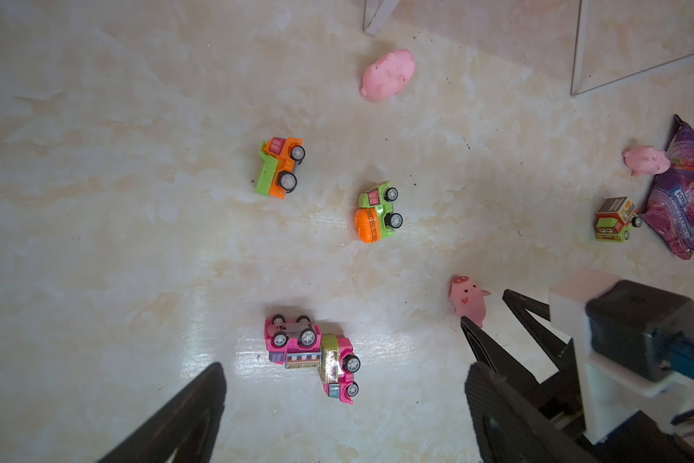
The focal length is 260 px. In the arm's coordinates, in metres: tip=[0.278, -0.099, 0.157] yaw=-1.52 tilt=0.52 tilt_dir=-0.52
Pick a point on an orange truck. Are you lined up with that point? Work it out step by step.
Orange truck: pixel (282, 153)
Where the gripper would land: (296, 280)
Offset right in the picture ≈ -0.014 m
Offset up in the picture ≈ 0.100 m
Picture right, in the arm's axes = (cos(yaw), sin(yaw)) = (cos(-1.52), sin(-1.52)) = (0.051, -0.999)
Picture up, in the arm's axes = (-sin(yaw), cos(yaw)) = (0.999, 0.051)
Move = offset right × picture right + offset up × picture up = -0.014 × (0.051, -0.999) + 0.100 × (0.999, 0.051) = (0.099, 0.019) m
Target = tip + move = (0.278, -0.099) + (0.099, 0.019) = (0.377, -0.080) m
Length of the move = √(0.099² + 0.019²) = 0.101 m
Lined up (within 0.02 m)? 0.101 ≥ 0.02, so no
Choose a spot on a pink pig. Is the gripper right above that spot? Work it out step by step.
Pink pig: pixel (388, 74)
Where the gripper would land: (296, 280)
Offset right in the picture ≈ 0.077 m
Offset up in the picture ≈ 0.168 m
Picture right, in the arm's axes = (cos(yaw), sin(yaw)) = (cos(-1.52), sin(-1.52)) = (0.051, -0.999)
Picture up, in the arm's axes = (-sin(yaw), cos(yaw)) = (0.999, 0.051)
Move = offset right × picture right + offset up × picture up = 0.077 × (0.051, -0.999) + 0.168 × (0.999, 0.051) = (0.172, -0.068) m
Target = tip + move = (0.278, -0.099) + (0.172, -0.068) = (0.450, -0.167) m
Length of the move = √(0.172² + (-0.068)²) = 0.185 m
Lined up (within 0.02 m)? 0.185 ≥ 0.02, so no
